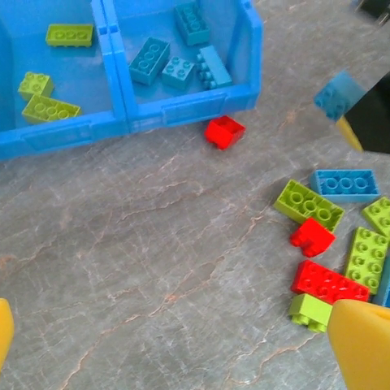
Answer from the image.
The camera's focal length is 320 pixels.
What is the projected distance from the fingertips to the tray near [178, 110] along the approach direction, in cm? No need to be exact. 29 centimeters
